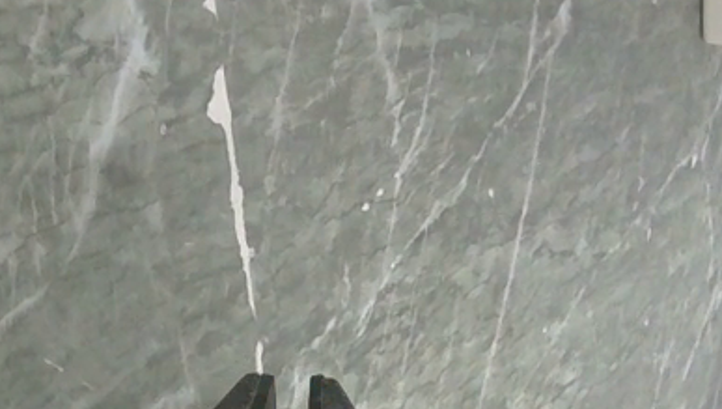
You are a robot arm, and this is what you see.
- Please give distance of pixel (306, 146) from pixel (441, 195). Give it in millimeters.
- 93 millimeters
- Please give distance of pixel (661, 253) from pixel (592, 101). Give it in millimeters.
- 154 millimeters
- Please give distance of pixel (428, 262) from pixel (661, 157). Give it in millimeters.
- 240 millimeters
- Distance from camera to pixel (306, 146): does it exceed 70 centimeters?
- No
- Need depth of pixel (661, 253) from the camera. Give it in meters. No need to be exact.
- 0.59 meters
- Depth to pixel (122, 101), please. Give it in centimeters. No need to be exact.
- 28 centimeters
